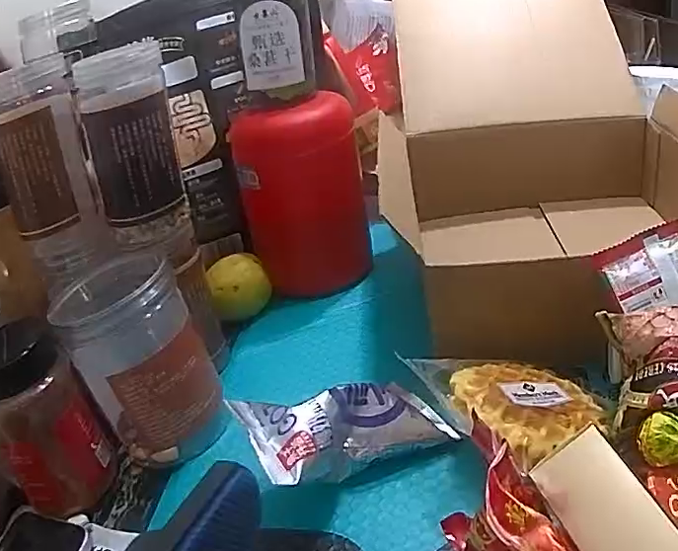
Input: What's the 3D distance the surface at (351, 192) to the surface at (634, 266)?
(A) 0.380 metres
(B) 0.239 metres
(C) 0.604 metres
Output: B
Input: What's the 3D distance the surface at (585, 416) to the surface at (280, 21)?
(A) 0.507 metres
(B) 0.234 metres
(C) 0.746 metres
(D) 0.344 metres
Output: D
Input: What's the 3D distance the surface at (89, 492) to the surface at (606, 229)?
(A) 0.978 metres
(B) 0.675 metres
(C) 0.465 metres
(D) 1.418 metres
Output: C
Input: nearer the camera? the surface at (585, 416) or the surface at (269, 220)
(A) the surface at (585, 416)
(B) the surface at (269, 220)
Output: A
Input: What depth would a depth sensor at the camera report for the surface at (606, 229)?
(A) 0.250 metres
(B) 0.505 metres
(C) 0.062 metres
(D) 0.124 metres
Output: B
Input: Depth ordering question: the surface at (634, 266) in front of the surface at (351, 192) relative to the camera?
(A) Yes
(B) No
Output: A
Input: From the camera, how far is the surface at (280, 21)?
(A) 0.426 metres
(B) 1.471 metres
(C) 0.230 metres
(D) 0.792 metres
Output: A
